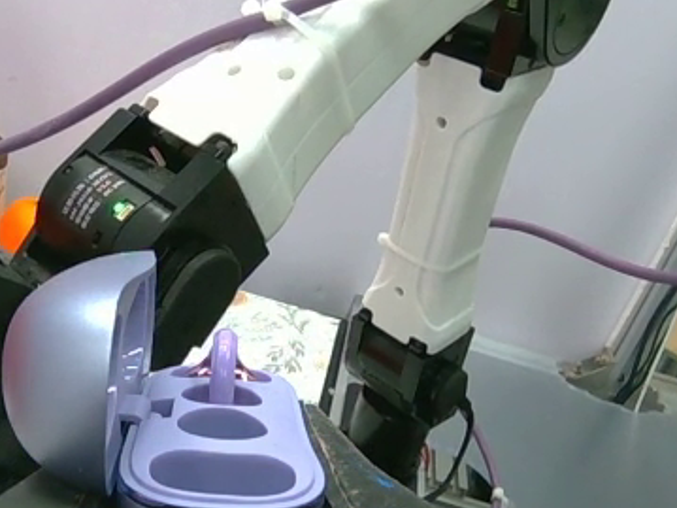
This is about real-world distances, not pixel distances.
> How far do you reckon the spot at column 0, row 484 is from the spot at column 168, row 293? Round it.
10 cm
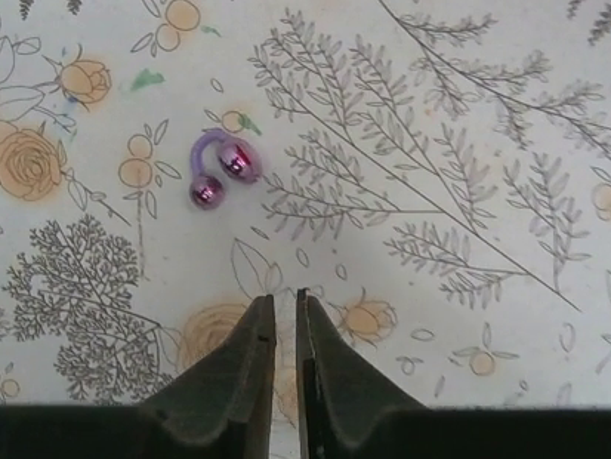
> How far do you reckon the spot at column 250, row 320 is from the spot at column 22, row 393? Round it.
15 cm
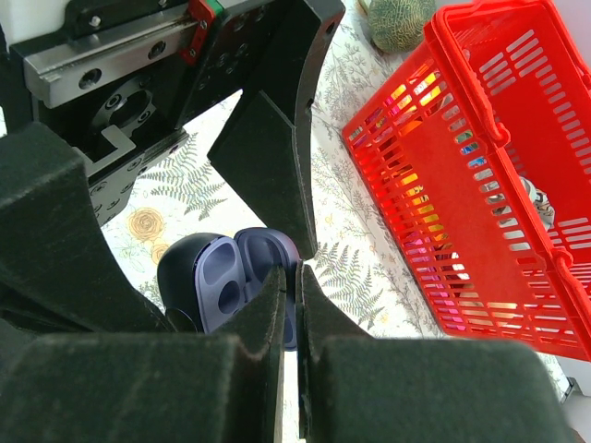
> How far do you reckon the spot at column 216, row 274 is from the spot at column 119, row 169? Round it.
5 cm
